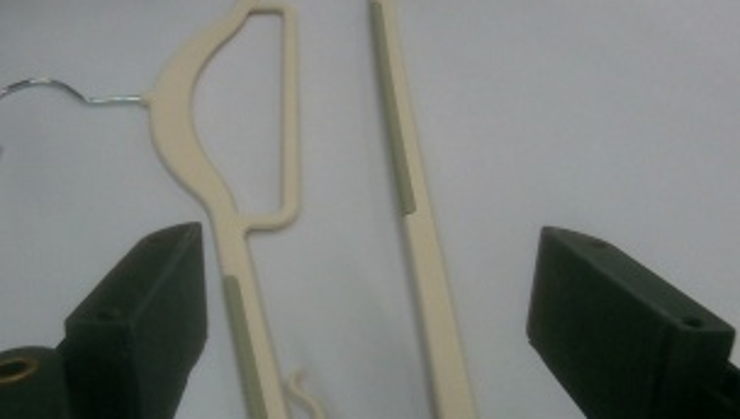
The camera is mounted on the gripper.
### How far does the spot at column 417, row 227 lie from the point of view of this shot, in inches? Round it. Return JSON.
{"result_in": 9}

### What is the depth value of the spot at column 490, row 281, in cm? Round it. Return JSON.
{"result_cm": 21}

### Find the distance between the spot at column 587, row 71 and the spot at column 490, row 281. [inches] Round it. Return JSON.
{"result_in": 6}

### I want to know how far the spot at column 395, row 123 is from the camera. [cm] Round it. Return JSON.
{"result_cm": 25}

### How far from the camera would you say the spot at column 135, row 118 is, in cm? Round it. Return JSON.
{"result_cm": 24}

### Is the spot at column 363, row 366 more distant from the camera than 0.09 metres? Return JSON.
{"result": true}

